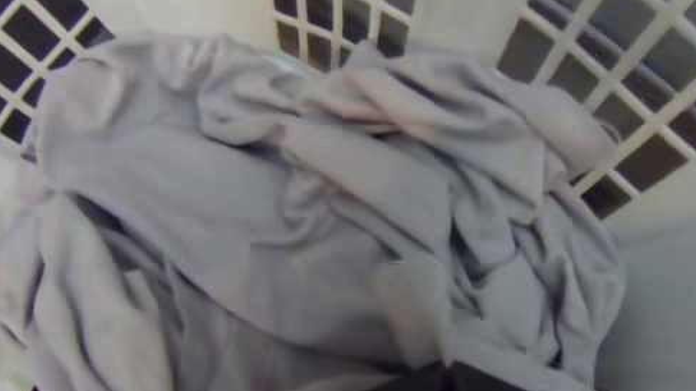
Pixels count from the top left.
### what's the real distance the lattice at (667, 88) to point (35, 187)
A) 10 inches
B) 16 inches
A)

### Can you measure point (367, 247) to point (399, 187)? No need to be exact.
1 inch

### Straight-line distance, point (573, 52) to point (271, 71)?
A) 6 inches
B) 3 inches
A)

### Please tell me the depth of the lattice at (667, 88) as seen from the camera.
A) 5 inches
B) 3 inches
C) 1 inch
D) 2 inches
A)

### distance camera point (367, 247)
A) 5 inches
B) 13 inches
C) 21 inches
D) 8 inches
D)

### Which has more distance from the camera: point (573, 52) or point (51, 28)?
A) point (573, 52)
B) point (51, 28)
B)

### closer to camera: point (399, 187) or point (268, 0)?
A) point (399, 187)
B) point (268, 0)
A)

